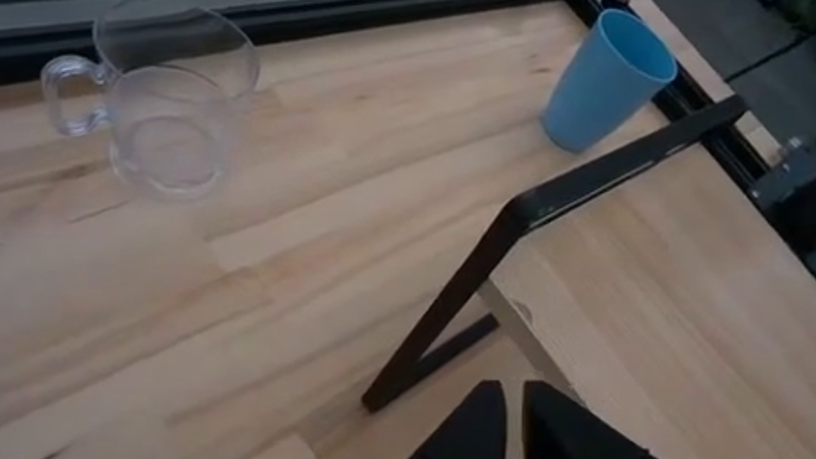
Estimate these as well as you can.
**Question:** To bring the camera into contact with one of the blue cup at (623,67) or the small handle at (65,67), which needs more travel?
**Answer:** The blue cup.

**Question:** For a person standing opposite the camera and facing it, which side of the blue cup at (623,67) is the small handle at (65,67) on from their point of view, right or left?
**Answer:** Right.

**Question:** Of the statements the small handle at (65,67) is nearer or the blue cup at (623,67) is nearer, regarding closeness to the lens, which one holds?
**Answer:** The small handle is nearer.

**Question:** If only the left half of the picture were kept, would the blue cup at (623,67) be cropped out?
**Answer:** Yes.

